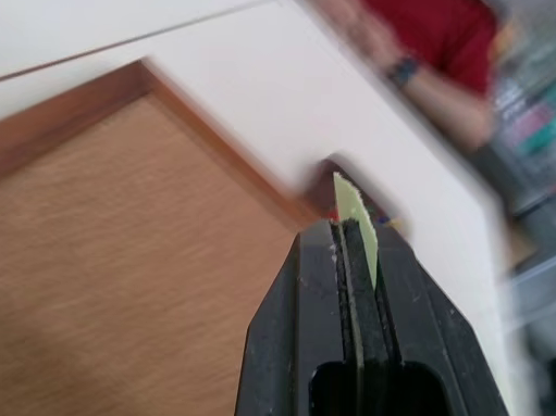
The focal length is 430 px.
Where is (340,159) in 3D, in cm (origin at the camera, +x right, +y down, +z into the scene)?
(5.2, -4.1, 35.5)

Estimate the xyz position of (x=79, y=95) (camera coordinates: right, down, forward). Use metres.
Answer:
(-0.090, -0.052, 0.198)

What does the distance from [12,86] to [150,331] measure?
0.116 metres

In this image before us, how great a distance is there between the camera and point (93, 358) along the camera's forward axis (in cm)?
14.3

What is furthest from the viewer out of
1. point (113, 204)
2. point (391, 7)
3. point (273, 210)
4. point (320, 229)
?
point (391, 7)

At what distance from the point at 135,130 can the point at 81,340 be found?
0.348 feet

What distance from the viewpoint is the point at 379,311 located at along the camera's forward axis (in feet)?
0.211

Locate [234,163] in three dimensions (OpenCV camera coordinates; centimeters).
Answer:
(-2.4, -2.5, 24.7)

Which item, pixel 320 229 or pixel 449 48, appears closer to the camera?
pixel 320 229

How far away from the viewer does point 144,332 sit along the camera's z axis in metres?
0.159

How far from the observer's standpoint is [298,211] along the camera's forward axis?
0.833ft

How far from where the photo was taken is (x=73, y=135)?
7.34 inches

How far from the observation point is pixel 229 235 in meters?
0.215

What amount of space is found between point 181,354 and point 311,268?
11.0cm

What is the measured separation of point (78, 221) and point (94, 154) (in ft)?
0.117

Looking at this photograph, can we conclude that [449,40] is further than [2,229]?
Yes

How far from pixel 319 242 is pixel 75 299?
0.108 m

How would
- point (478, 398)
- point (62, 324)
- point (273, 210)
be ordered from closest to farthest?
point (478, 398) → point (62, 324) → point (273, 210)

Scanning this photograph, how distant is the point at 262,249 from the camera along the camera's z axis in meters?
0.224

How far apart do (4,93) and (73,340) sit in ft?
0.343

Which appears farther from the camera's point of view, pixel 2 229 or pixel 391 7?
pixel 391 7

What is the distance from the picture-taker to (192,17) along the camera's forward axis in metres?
0.326

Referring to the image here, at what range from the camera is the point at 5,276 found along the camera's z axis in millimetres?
140
